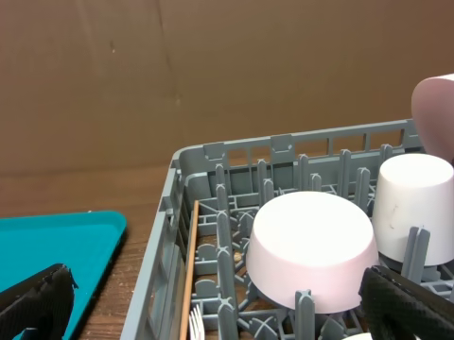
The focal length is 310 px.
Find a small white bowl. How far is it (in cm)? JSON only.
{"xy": [312, 248], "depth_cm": 23.4}
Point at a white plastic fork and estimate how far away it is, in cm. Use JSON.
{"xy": [197, 316], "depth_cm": 27.5}
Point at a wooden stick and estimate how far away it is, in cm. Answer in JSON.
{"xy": [195, 213], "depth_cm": 43.2}
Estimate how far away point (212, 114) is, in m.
0.604
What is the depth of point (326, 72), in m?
0.550
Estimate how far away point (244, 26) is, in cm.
53.1
